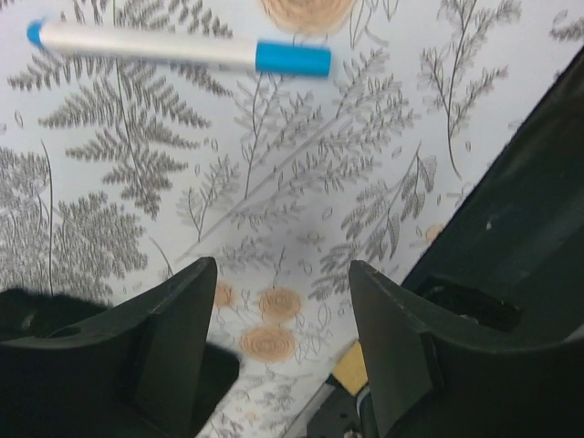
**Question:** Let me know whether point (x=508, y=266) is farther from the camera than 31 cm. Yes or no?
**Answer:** No.

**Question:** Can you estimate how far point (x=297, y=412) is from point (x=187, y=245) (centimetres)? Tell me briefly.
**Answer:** The 3D distance between point (x=187, y=245) and point (x=297, y=412) comes to 18.4 cm.

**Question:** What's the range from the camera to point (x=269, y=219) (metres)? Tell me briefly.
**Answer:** The camera is separated from point (x=269, y=219) by 0.196 m.

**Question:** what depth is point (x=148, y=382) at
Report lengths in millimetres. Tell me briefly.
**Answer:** From the viewpoint of this photo, point (x=148, y=382) is 79 mm away.

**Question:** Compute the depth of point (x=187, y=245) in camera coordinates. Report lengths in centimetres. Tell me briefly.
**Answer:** Measured from the camera, point (x=187, y=245) is 20.8 cm away.

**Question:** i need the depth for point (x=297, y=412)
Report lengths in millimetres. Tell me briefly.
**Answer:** Point (x=297, y=412) has a depth from the camera of 298 mm.

